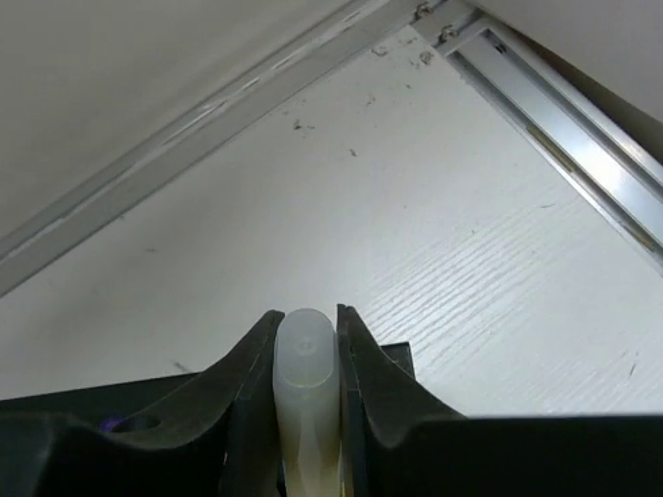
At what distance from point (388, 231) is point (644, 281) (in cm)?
15.2

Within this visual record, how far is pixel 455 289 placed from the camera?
1.049 ft

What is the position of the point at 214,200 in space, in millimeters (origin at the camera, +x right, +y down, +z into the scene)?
(-80, -32, 364)

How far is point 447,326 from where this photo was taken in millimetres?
313

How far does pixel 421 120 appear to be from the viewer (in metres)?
0.36

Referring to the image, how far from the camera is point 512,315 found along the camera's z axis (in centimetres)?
31.0

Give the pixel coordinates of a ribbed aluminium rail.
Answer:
(597, 119)

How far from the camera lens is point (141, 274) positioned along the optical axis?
13.89 inches

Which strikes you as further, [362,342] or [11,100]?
[11,100]

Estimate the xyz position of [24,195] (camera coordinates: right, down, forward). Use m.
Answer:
(-0.219, -0.038, 0.379)

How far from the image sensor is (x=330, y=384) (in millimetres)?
114

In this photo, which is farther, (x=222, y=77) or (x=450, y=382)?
(x=222, y=77)

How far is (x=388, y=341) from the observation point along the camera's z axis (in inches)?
12.41

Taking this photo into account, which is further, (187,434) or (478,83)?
(478,83)

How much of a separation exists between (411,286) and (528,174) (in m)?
0.10

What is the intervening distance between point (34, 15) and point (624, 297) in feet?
1.16

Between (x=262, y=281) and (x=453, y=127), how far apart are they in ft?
0.53

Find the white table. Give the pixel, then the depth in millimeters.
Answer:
(504, 274), 319 millimeters

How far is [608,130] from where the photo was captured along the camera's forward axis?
0.35 m
